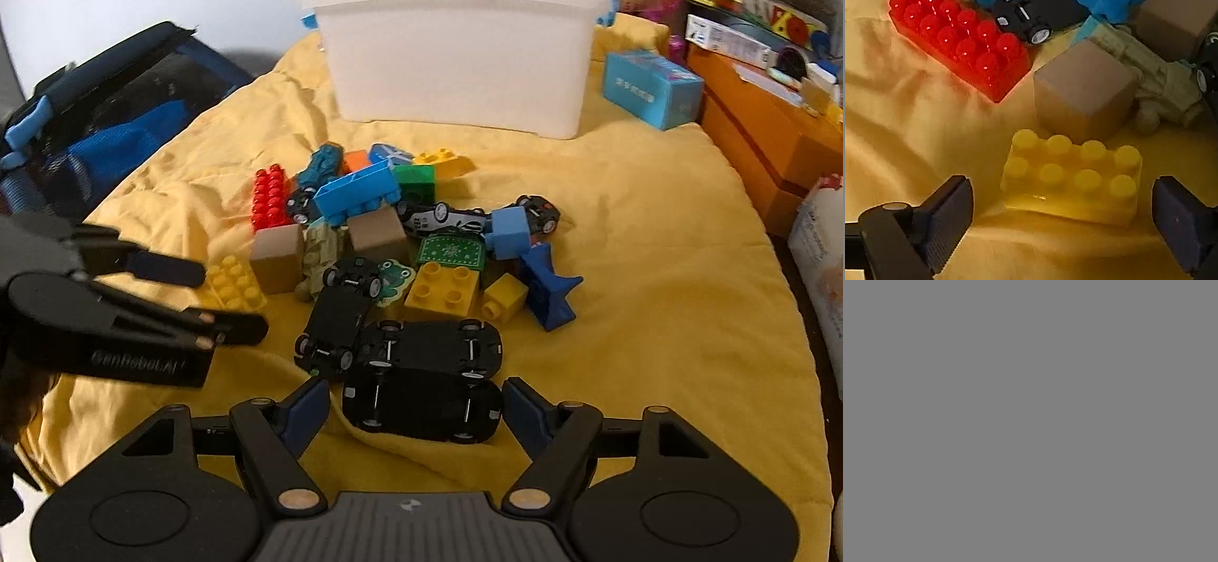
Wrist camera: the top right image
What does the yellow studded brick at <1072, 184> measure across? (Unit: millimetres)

27 millimetres

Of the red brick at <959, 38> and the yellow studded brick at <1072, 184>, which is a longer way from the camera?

The red brick

